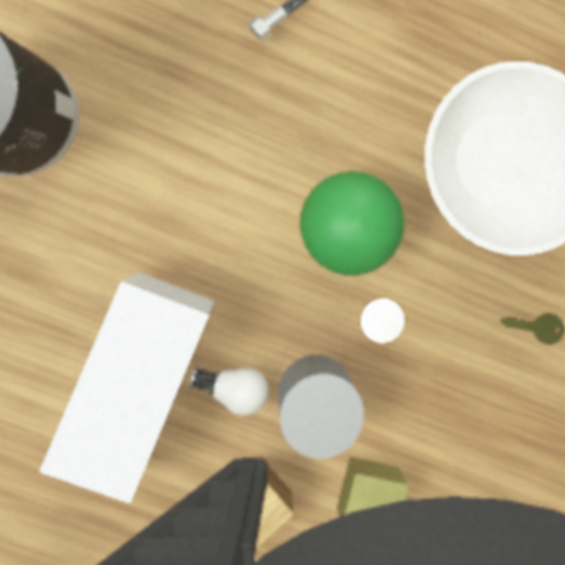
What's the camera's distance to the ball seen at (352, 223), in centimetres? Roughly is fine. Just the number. 40
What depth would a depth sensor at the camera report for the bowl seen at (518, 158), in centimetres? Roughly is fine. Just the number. 46
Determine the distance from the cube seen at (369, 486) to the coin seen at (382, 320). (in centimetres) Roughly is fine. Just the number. 9
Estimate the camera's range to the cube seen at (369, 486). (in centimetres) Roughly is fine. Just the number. 45
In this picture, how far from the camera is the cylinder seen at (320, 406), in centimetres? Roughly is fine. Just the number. 42
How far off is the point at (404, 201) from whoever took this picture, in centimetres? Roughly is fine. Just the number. 46
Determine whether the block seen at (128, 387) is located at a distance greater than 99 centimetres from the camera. no
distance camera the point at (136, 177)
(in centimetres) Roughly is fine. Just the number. 46
